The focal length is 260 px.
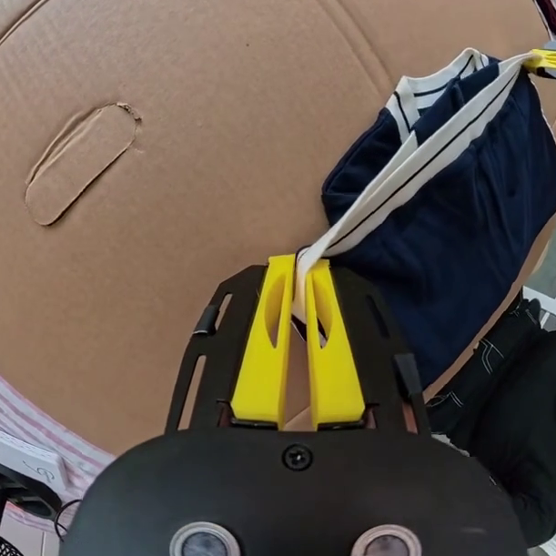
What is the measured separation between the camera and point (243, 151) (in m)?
0.28

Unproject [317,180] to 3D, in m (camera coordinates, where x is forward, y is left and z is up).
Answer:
(0.317, -0.051, 0.127)

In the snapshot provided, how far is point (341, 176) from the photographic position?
1.038 ft

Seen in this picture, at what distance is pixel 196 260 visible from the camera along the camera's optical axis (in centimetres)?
30.9

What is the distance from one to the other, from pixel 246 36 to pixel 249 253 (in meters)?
0.28

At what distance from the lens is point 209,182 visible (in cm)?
28.1

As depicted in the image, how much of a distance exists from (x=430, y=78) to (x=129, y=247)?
1.717 feet

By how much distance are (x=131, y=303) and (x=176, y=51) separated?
0.31 m

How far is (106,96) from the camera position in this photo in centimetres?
20.7

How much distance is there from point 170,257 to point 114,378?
0.21 m

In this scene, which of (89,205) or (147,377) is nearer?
(89,205)

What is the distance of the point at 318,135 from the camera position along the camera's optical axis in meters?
0.29

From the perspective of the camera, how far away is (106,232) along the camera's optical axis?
26.4 centimetres

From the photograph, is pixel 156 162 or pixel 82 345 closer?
pixel 156 162

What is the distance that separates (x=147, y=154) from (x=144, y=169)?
18 millimetres

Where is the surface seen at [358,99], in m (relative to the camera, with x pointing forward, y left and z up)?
(0.290, -0.109, 0.245)

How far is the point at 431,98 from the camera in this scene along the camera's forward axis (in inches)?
12.05

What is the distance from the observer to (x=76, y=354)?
0.988ft

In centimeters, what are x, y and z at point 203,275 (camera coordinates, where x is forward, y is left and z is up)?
(31.8, 9.5, 0.3)

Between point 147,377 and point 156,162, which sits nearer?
point 156,162

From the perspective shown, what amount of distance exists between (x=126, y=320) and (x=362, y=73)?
471mm
